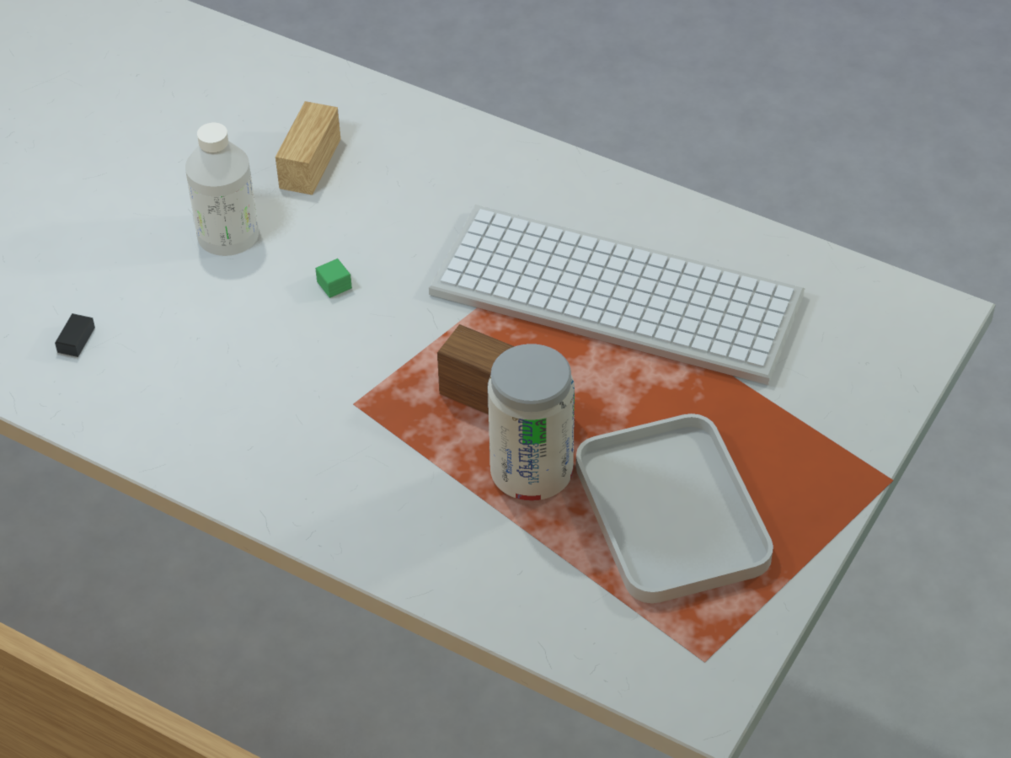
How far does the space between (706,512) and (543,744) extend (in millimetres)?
833

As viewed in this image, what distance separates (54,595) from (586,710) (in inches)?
48.61

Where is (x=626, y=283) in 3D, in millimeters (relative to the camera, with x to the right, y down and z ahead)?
(122, -97, 2119)

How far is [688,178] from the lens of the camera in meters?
3.38

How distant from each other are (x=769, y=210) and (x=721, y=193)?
0.09 meters

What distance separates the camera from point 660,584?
6.189 ft

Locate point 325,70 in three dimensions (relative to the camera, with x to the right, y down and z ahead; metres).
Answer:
(-0.204, -0.350, 2.371)

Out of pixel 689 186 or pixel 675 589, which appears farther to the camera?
pixel 689 186

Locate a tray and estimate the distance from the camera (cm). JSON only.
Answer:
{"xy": [673, 508], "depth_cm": 194.4}

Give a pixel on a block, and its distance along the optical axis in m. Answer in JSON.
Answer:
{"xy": [307, 147], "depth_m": 2.217}

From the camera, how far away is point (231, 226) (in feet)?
7.04

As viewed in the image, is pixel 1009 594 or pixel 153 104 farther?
pixel 1009 594

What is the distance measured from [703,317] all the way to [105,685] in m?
0.74

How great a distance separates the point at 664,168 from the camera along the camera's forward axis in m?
3.40

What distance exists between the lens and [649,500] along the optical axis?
1950mm

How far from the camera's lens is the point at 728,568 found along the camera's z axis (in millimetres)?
1897

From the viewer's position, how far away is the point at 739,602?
1876 millimetres

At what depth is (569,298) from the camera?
2110 millimetres

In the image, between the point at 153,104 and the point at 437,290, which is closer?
the point at 437,290
